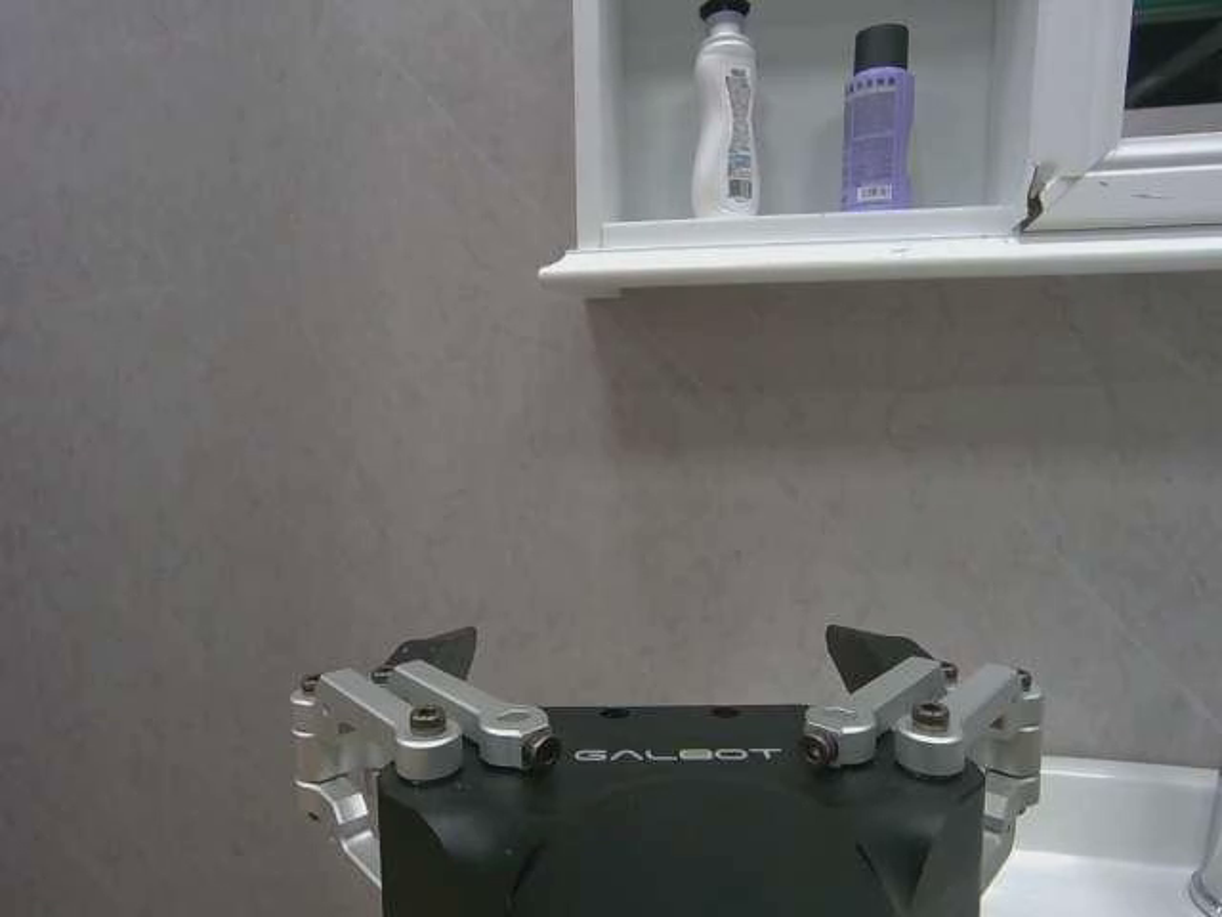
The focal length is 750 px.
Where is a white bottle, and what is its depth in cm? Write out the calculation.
Location: (724, 107)
Opposite edges: (699, 108), (753, 108)
Apparent size = 753 - 699 = 54 px
Real size ≈ 3.5 cm
Depth = focal length × real size / apparent size = 750 × 3.5 / 54 = 48.6 cm
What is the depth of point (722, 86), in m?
0.487
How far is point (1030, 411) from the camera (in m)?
0.543
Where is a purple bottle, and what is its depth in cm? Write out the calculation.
Location: (879, 115)
Opposite edges: (844, 116), (911, 119)
Apparent size = √((911 - 844)² + (119 - 116)²) = 67 px
Real size ≈ 4.2 cm
Depth = focal length × real size / apparent size = 750 × 4.2 / 67 = 47.0 cm
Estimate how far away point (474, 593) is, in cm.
65.4
